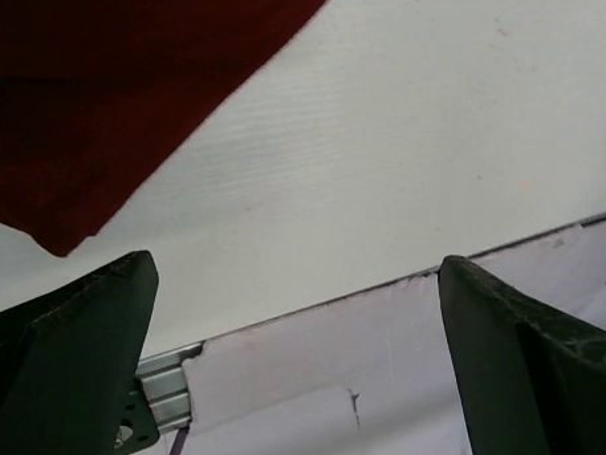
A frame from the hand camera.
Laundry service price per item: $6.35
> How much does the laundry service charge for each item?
The laundry service charges $6.35 per item.
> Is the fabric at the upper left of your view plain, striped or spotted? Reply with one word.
Plain
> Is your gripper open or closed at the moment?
My gripper is open, with its two fingers spread apart.
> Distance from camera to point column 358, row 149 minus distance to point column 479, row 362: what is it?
about 12 cm
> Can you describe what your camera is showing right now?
I'm looking at a pale, whitish surface with a dark red cloth lying across its upper left part. Two dark gripper fingers reach in from the lower corners. Beyond the edge of the surface, there is whitish material at the bottom and a bit of metal hardware at the lower left.
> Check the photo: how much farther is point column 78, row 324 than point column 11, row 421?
about 2 cm
